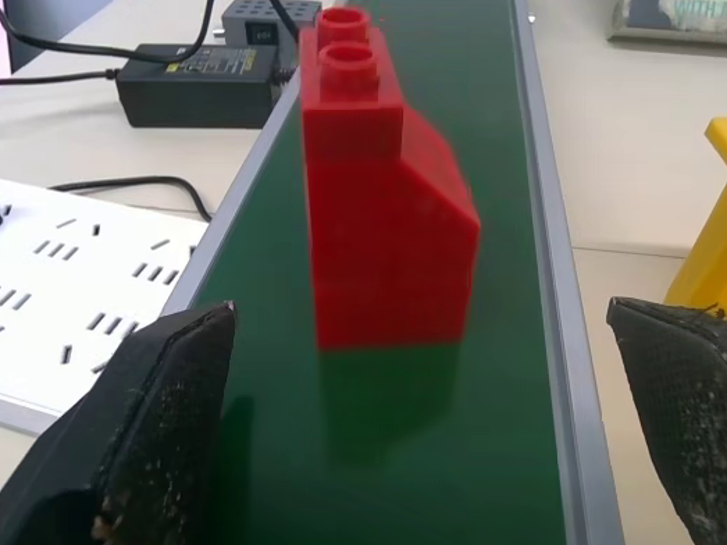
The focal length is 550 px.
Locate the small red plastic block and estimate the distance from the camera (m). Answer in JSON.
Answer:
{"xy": [381, 181], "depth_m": 0.096}

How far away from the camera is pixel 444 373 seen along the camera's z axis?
0.12m

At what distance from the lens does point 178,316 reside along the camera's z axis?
8.8 cm

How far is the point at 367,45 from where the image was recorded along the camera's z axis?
93 mm

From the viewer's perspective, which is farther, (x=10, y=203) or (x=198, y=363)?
(x=10, y=203)

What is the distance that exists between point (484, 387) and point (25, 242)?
0.19 meters

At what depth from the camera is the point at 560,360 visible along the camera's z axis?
0.388ft

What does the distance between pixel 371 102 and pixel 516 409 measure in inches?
2.60

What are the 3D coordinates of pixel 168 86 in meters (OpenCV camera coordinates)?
(-0.112, -0.107, 0.316)

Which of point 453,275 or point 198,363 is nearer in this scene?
point 198,363

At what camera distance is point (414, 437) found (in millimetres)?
104

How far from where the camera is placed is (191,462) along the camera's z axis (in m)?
0.08

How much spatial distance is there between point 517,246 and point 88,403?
113 mm

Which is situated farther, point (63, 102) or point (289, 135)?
point (63, 102)

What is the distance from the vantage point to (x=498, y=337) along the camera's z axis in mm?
123

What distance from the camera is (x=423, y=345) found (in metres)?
0.12

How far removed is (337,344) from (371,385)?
0.49 inches

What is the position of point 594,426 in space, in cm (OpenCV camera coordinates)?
(4.6, 3.0, 10.7)
